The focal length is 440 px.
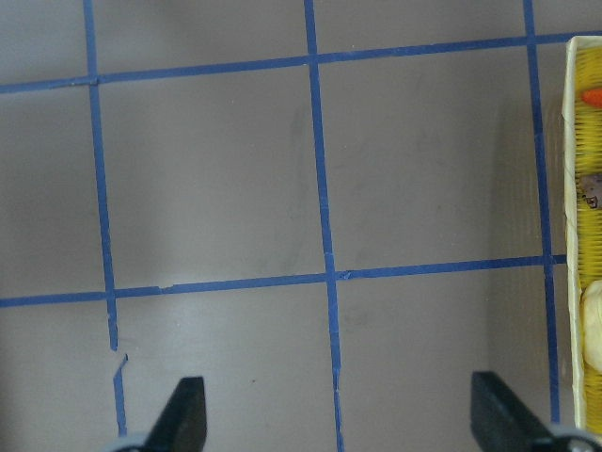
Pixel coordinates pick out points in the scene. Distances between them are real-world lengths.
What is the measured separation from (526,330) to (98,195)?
48.7 cm

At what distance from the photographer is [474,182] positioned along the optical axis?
46.9 cm

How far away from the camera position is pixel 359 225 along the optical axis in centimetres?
47.2

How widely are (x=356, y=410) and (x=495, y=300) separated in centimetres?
19.1

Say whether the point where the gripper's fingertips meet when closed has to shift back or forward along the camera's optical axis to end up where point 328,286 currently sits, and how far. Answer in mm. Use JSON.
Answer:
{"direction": "forward", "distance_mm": 313}

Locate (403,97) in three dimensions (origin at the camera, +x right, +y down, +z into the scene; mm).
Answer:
(108, -140, 469)

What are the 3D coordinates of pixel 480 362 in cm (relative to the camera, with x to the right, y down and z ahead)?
(19.2, 14.6, 47.2)

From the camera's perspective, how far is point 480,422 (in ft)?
0.453

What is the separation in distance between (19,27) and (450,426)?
0.641 meters

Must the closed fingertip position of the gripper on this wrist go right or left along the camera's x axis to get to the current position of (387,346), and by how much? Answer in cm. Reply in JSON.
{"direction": "right", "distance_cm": 8.0}

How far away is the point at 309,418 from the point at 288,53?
0.396 m

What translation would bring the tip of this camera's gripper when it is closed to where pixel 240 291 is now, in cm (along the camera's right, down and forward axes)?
(-8.0, 1.2, 31.5)

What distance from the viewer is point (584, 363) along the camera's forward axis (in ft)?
1.463

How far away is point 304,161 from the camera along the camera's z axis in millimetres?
472

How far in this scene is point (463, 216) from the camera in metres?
0.470

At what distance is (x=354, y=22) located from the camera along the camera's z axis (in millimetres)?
469

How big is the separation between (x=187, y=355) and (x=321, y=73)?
33.8 centimetres

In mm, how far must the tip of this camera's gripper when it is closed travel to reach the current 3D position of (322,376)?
331

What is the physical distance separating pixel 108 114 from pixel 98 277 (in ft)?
0.584

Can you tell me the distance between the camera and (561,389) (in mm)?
471

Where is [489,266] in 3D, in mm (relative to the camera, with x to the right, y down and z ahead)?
(202, 41, 470)

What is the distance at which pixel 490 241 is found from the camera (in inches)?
18.50
